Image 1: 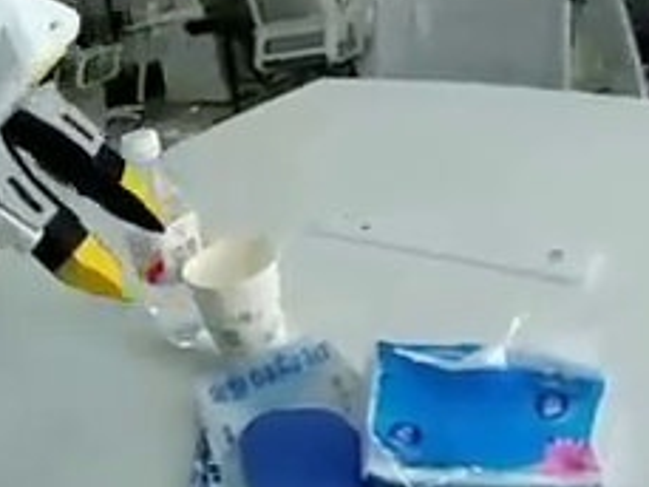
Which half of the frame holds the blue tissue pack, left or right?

right

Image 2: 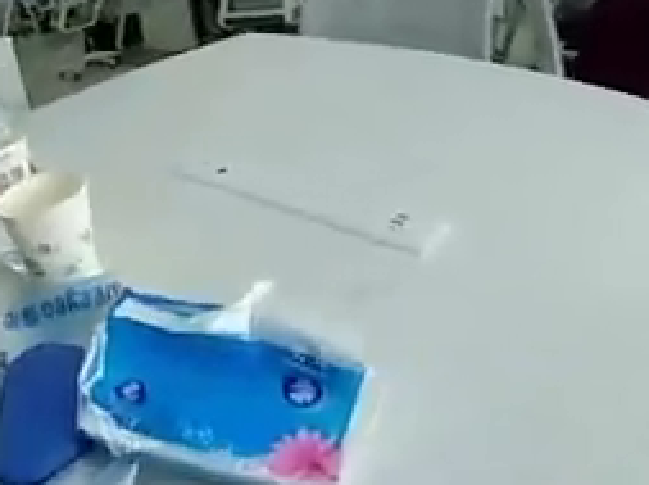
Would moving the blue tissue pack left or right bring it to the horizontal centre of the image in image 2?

right

